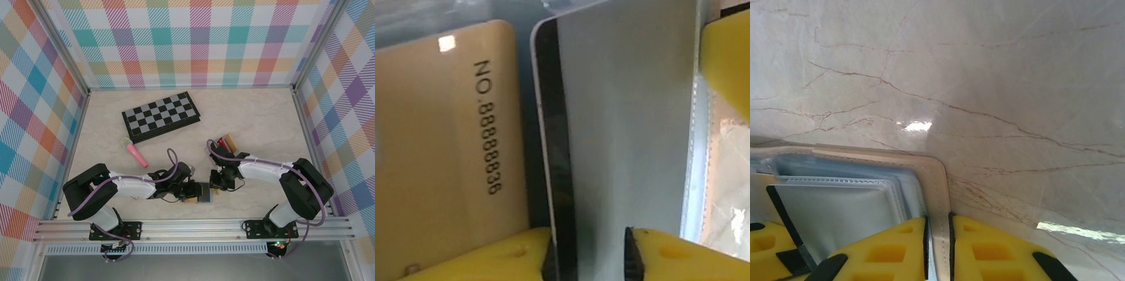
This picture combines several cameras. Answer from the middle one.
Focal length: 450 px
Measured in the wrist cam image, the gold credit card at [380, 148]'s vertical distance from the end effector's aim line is 4cm up.
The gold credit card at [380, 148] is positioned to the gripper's left.
